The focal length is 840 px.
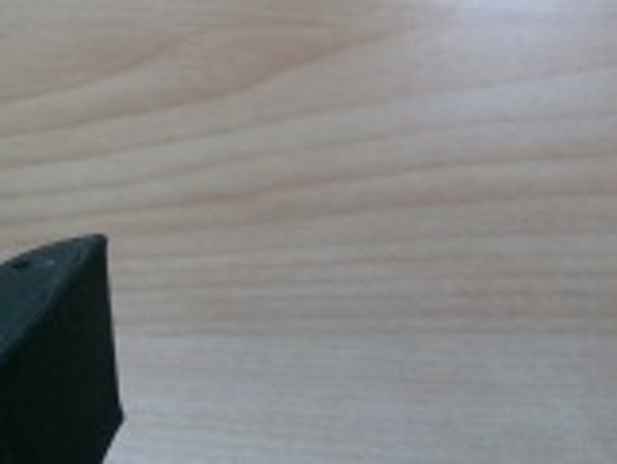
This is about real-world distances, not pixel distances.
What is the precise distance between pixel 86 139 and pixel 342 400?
0.292 feet

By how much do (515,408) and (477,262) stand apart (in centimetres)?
3.1

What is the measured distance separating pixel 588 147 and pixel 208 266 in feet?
0.27

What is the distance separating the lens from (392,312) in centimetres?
15.7

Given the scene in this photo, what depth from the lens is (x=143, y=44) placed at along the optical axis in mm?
210

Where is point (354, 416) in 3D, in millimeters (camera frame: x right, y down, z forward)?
(8, 32, 146)

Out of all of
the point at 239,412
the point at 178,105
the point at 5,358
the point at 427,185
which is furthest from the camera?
the point at 178,105

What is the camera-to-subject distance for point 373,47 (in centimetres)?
19.8

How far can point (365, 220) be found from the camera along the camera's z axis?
170mm

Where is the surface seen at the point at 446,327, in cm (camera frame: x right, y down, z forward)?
(2.6, 1.8, 15.4)

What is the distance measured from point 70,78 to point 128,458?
3.96 inches

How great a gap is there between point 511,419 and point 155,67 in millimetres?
120

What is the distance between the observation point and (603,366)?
14.5 cm

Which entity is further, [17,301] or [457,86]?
[457,86]

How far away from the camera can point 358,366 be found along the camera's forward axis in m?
0.15

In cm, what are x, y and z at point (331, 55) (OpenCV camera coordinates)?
(0.6, -4.2, 19.9)

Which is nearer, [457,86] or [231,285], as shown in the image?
[231,285]

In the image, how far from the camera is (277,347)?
15.7 centimetres

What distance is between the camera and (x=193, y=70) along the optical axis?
202 millimetres

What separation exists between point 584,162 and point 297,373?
7.4cm

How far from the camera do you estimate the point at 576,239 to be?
160 mm

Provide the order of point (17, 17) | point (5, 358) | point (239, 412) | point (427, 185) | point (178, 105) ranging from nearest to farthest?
point (5, 358) → point (239, 412) → point (427, 185) → point (178, 105) → point (17, 17)
